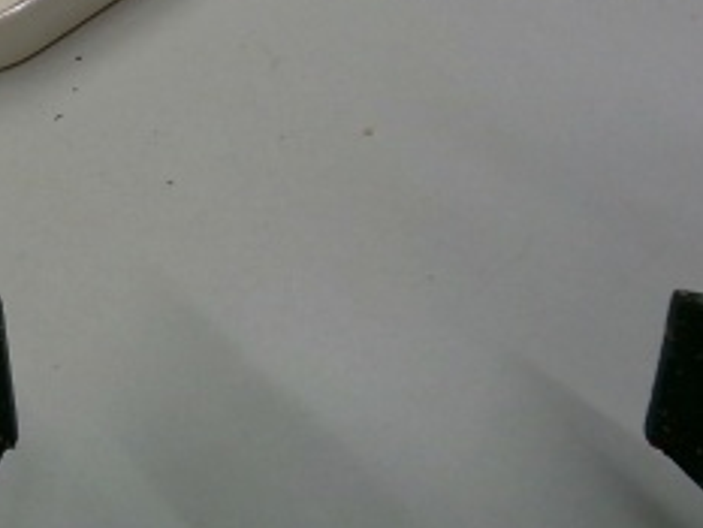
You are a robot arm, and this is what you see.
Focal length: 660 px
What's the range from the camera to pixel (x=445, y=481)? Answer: I'd say 111 mm.
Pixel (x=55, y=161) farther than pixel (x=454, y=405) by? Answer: Pixel (x=55, y=161) sits 32 mm further back.
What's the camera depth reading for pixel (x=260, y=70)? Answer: 164 mm from the camera.
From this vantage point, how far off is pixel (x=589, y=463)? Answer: Approximately 112 mm.
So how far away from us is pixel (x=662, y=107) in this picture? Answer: It's 154 mm away.
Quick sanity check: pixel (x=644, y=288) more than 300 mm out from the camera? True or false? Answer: false
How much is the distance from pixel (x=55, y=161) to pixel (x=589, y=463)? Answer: Approximately 129 mm.
